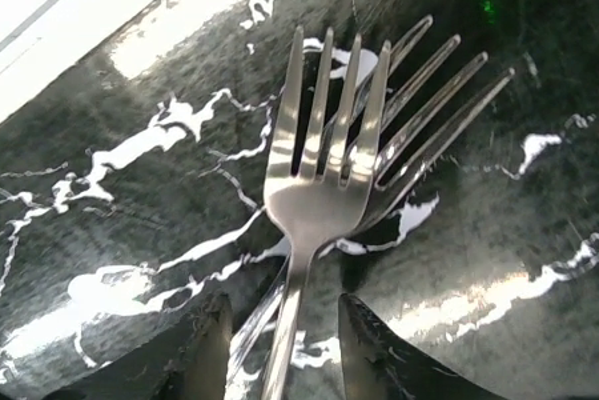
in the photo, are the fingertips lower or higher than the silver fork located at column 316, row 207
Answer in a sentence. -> The fingertips are lower in the photo.
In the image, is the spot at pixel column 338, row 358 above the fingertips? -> No.
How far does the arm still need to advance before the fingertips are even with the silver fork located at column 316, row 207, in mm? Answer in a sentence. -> Counting only the direction the gripper points, the silver fork located at column 316, row 207 is ahead of the jaw tips by 14 millimeters.
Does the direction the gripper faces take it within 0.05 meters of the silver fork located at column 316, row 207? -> Yes.
